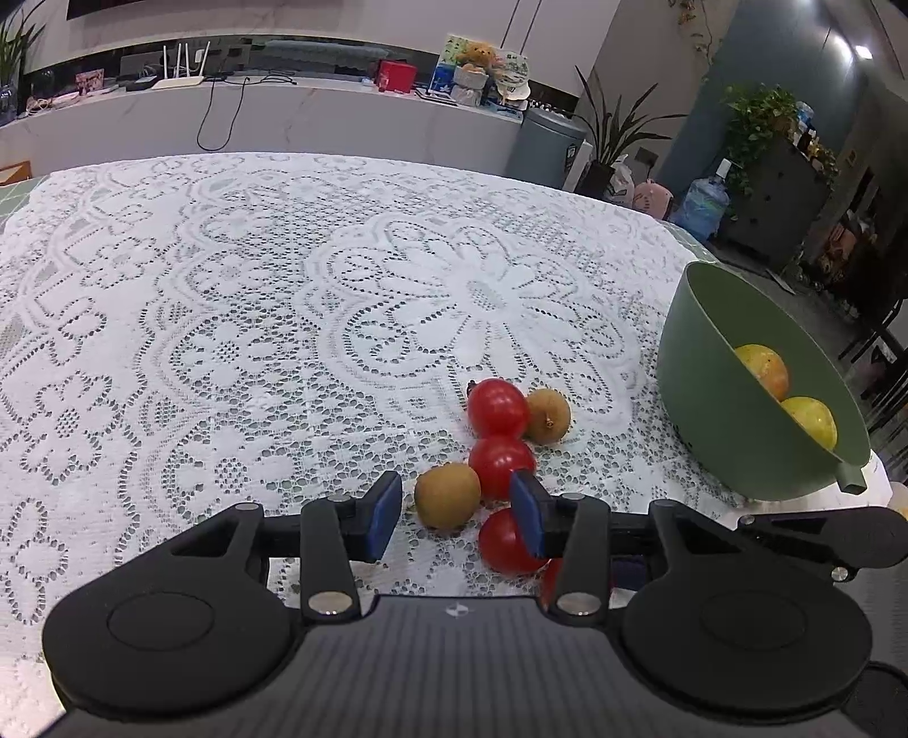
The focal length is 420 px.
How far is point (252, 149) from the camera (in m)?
1.280
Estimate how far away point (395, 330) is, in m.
0.251
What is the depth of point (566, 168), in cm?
150.1
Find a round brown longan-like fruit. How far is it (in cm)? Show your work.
Location: (447, 495)
Endpoints: (415, 508), (480, 488)
Size in the image = sqrt((480 - 415)^2 + (508 - 488)^2) = 68 px
True size ≈ 2.7 cm
Depth = focal length * true size / size in the image = 420 * 2.7 / 68 = 16.7 cm
